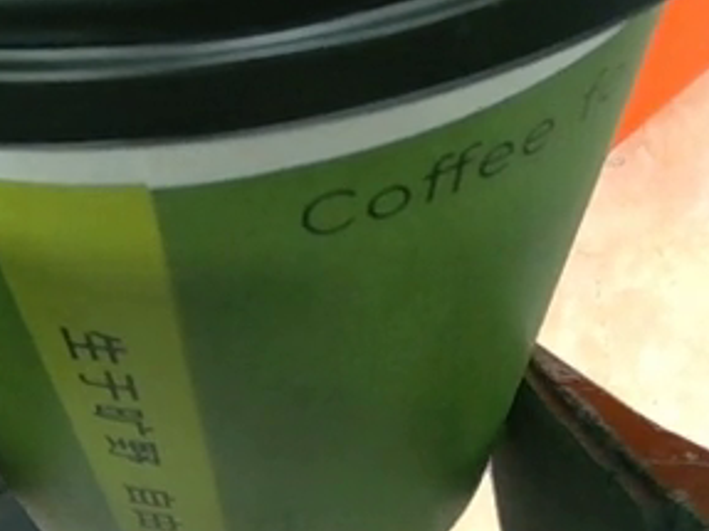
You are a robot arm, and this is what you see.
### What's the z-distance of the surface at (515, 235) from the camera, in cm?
8.2 centimeters

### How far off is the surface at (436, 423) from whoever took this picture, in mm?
103 millimeters

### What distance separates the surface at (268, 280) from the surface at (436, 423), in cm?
3.5 centimeters

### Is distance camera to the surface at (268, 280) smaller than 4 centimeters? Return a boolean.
false

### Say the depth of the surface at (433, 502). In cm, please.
11.9 centimeters

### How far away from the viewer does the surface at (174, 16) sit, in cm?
5.3 centimeters

